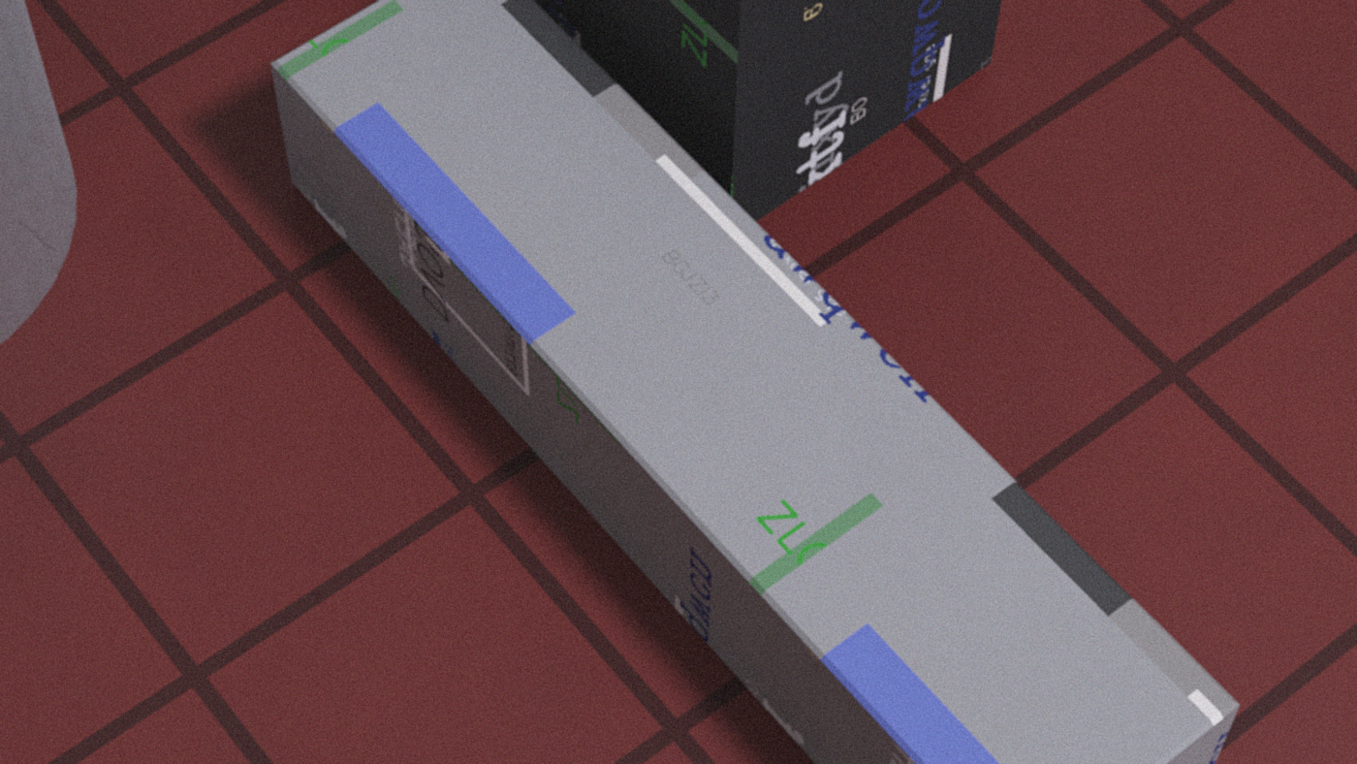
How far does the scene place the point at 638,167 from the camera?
45.9 cm

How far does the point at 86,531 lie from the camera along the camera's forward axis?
1.511ft

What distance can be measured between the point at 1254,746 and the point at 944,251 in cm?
10.8

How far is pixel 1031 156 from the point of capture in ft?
1.659

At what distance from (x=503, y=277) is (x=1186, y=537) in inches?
4.88

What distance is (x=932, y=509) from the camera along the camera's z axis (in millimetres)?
424

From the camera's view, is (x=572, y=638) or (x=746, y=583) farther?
(x=572, y=638)

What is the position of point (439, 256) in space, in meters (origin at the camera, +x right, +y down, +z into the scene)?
(-0.040, -0.021, 0.453)

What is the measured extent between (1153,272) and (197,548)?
17.7cm

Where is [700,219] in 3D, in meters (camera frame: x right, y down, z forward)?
(0.004, -0.027, 0.453)

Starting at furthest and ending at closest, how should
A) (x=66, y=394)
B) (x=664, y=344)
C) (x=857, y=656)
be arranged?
(x=66, y=394), (x=664, y=344), (x=857, y=656)

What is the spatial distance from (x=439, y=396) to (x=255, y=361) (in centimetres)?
3.3

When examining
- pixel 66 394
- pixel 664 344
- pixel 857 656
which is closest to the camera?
pixel 857 656

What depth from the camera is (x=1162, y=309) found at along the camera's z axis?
1.600 feet

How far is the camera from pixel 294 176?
497mm

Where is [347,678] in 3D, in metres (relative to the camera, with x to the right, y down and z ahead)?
(-0.054, 0.049, 0.447)

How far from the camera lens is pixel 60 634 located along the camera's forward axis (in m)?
0.450

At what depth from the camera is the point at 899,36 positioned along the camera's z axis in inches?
19.04

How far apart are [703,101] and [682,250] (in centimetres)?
3.4

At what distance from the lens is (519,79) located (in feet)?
1.536

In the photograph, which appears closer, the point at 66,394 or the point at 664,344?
the point at 664,344

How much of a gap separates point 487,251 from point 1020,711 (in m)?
0.117
